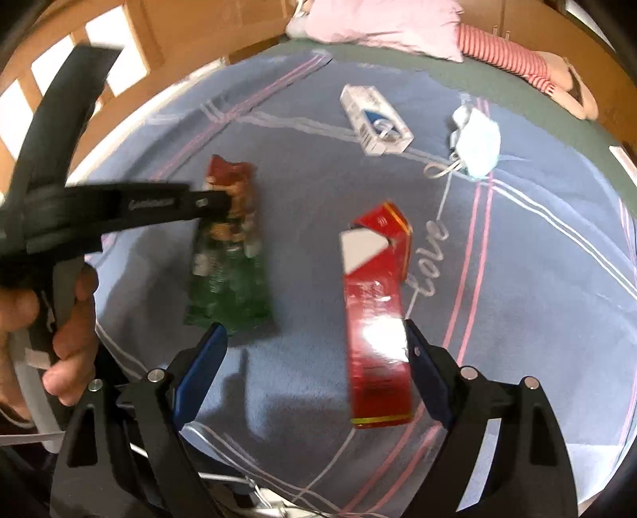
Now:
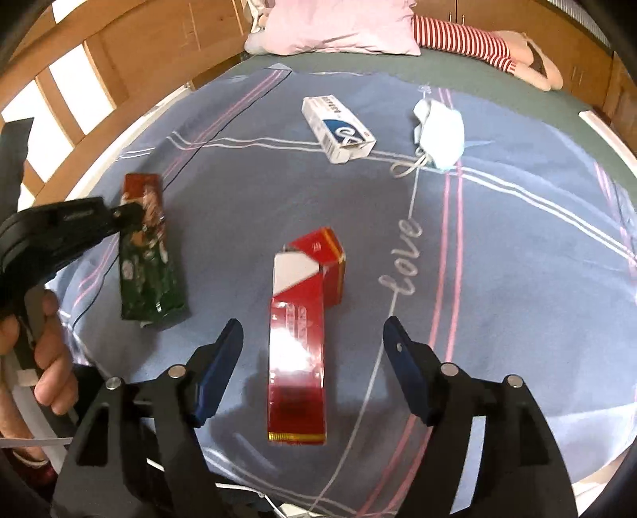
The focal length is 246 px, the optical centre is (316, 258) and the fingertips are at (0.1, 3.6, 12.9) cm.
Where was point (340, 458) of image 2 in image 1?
[335, 453]
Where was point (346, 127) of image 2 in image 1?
[385, 120]
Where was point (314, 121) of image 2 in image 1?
[353, 110]
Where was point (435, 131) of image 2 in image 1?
[472, 139]
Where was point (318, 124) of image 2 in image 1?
[357, 113]
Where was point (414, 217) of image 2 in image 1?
[442, 220]
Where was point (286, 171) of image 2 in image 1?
[320, 155]
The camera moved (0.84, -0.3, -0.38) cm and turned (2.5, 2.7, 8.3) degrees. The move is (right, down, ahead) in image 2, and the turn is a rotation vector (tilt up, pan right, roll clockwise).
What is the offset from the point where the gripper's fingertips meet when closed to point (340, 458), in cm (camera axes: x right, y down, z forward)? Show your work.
Same point in image 1: (335, 453)
Lens distortion: too large to triangulate
Depth ≈ 11.1 cm
Right of the camera ≈ 1.5 cm
Down from the camera ≈ 12.0 cm
From the fingertips = (right, down, depth) − fingertips = (1.5, 12.0, 11.1) − (0.1, 3.6, 12.9) = (1.4, 8.4, -1.8) cm
Between the fingers? no
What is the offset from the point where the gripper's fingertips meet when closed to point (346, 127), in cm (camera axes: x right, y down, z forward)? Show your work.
Same point in image 1: (385, 120)
Lens distortion: too large to triangulate
Depth ≈ 23.7 cm
Right of the camera ≈ 3.2 cm
Down from the camera ≈ -14.2 cm
From the fingertips = (right, down, depth) − fingertips = (3.2, -14.2, 23.7) − (0.1, 3.6, 12.9) = (3.1, -17.8, 10.8) cm
Between the fingers? no
